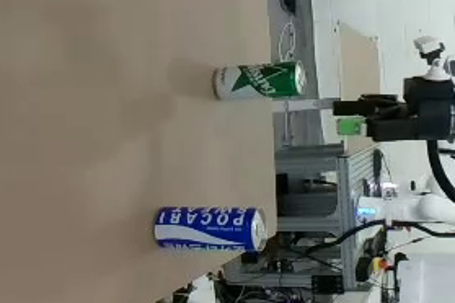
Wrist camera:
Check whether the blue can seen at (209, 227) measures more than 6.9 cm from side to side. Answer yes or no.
No.

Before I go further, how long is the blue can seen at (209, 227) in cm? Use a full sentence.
The longest measurement of the blue can seen at (209, 227) is around 14 cm.

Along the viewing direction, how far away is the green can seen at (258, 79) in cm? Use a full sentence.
The green can seen at (258, 79) is at a depth of 87 cm.

